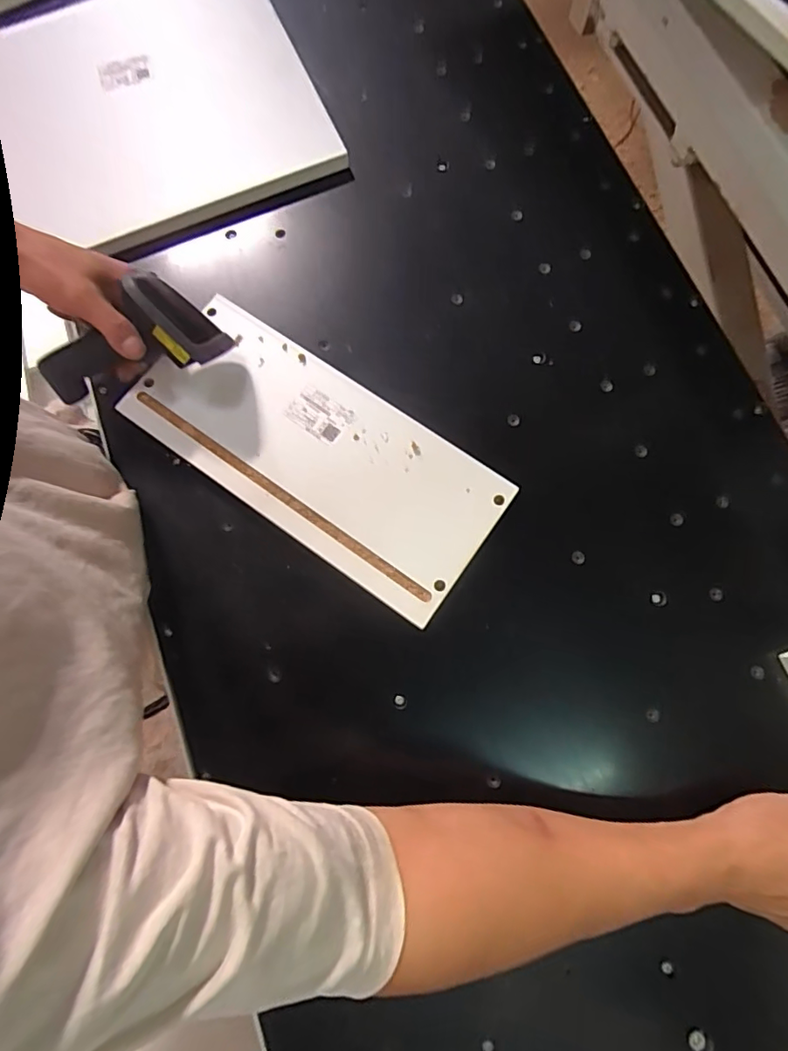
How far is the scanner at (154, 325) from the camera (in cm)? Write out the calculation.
Edges: (67, 404), (180, 293)
Actual size ~ 13.9 cm
Apparent size = sqrt((180 - 67)**2 + (404 - 293)**2) = 158 px
Focal length ~ 540 px
Depth = focal length * actual size / apparent size = 540 * 13.9 / 158 = 47.5 cm
